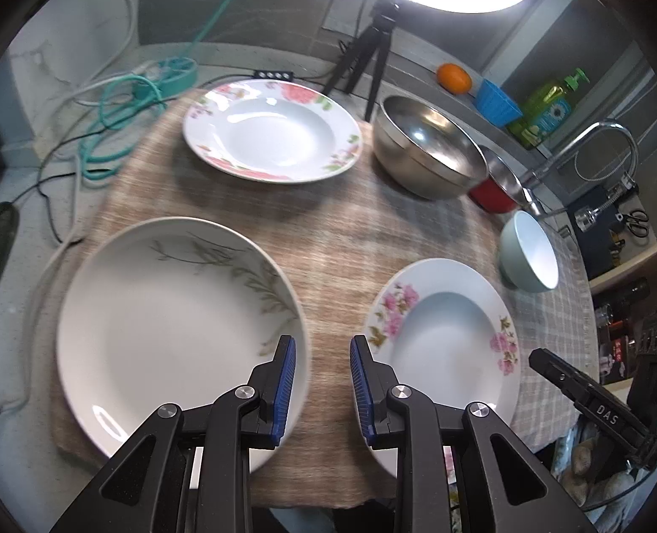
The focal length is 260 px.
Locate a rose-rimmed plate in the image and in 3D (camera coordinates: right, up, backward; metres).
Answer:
(272,130), at (-0.060, 0.150, -0.253)

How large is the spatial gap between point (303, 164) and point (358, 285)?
0.128 meters

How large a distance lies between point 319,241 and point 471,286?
0.153 meters

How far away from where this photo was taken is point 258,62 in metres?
0.347

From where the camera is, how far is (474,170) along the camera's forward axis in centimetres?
26.5

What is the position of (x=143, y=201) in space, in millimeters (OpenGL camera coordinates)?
(-161, 59, -180)

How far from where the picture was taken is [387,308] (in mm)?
185

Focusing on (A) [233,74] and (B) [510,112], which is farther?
(B) [510,112]

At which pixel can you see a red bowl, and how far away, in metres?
[496, 189], 0.281 metres

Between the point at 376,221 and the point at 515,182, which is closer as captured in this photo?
the point at 376,221

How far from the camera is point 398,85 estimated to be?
389 mm

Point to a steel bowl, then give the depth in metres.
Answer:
(429,163), 0.210 metres

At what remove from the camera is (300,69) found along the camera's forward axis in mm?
364

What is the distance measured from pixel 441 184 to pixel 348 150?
0.318 feet

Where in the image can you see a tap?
(578, 140)

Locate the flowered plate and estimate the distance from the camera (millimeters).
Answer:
(446, 333), 220 millimeters

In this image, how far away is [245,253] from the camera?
0.170 metres

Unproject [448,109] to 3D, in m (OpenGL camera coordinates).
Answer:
(0.242, 0.317, -0.411)

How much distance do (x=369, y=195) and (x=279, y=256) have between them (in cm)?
11.7

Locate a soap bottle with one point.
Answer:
(547, 108)

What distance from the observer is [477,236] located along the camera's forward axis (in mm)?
292

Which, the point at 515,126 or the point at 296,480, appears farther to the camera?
the point at 515,126

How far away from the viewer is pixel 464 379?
0.207m
